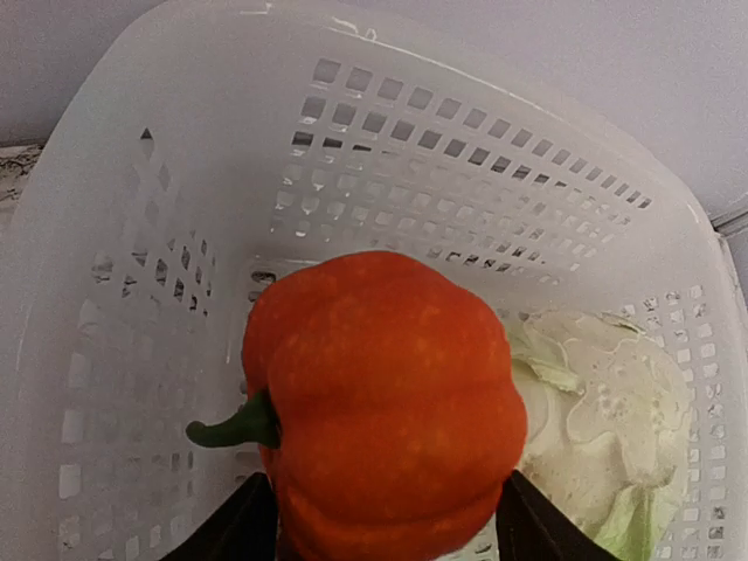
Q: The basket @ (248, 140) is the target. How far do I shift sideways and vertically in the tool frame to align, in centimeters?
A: Left 4.5 centimeters / up 8.2 centimeters
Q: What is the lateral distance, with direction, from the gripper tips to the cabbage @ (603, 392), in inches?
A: Right 3.1 inches
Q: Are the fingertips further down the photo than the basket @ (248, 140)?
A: Yes
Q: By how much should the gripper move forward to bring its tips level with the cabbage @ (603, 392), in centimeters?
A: 3.6 centimeters
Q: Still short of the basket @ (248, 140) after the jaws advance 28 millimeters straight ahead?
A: Yes
